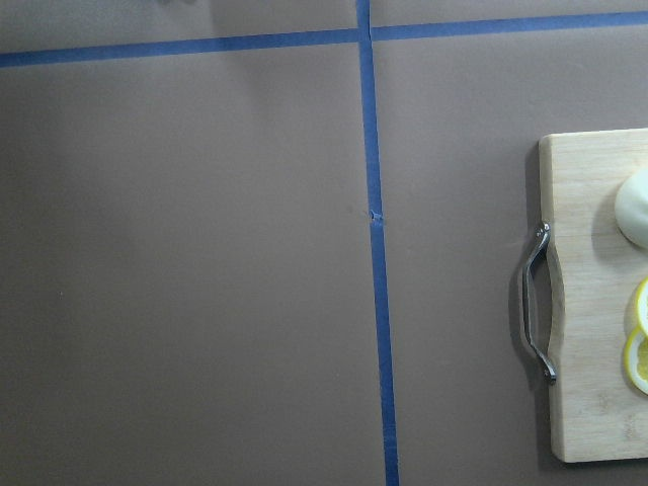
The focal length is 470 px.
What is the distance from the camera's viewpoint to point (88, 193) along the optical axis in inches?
13.56

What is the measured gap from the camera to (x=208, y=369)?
350 millimetres

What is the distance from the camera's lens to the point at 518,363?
35.1cm

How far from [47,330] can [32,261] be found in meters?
0.052

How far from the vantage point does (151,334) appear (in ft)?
1.144

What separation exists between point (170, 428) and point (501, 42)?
37.5 cm

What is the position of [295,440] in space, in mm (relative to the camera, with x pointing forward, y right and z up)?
(352, -22, -146)

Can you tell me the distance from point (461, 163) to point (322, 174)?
0.102 m

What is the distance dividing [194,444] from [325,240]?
0.596 ft

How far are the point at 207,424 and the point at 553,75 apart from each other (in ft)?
1.189

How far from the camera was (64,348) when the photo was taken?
349 mm

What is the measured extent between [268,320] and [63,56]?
0.799ft

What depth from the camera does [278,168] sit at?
1.130 feet

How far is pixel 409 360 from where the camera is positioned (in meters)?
0.350

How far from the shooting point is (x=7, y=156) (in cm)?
34.3

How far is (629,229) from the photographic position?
315 millimetres

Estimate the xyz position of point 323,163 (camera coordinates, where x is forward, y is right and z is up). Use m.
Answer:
(0.345, -0.001, 0.060)

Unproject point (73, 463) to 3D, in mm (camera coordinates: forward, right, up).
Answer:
(352, -189, -163)
